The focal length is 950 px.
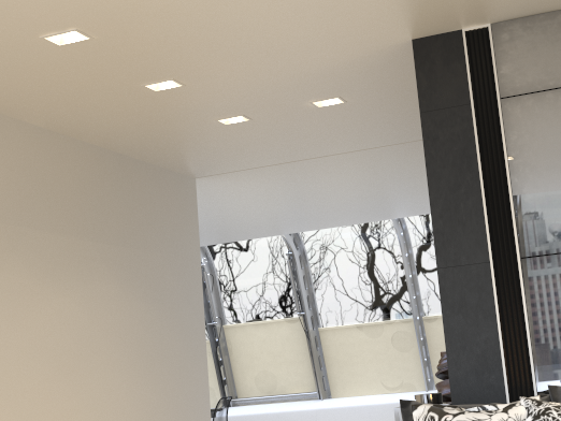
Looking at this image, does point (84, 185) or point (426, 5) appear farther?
point (84, 185)

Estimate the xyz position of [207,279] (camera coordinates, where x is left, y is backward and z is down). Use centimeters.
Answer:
(104, -1389, 100)

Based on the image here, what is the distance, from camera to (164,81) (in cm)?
577

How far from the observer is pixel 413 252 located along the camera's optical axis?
42.7 feet

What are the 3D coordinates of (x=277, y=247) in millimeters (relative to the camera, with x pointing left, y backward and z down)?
(34, -13662, 529)

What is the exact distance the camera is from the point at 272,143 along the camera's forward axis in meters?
7.51

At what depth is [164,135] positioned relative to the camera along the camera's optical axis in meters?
7.04

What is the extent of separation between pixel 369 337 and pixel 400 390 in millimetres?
857

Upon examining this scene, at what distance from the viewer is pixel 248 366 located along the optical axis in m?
14.1

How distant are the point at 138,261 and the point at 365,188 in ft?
9.90

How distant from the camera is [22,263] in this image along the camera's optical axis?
6.18 metres

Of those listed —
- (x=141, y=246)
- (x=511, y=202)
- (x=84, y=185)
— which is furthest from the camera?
(x=141, y=246)

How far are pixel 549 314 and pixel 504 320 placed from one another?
238 mm

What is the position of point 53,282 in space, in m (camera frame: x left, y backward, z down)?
(1.51, -6.45, 0.48)

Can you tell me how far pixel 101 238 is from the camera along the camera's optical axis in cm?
706

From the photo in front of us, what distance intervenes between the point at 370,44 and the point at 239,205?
4859 millimetres

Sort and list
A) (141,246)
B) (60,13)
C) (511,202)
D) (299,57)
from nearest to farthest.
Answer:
(60,13), (511,202), (299,57), (141,246)

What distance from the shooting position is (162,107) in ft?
20.8

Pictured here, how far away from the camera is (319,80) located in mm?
5974

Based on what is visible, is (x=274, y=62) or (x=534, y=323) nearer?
(x=534, y=323)

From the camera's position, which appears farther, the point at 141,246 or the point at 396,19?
the point at 141,246

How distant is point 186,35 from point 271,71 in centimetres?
82

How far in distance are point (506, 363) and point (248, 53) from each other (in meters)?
2.22
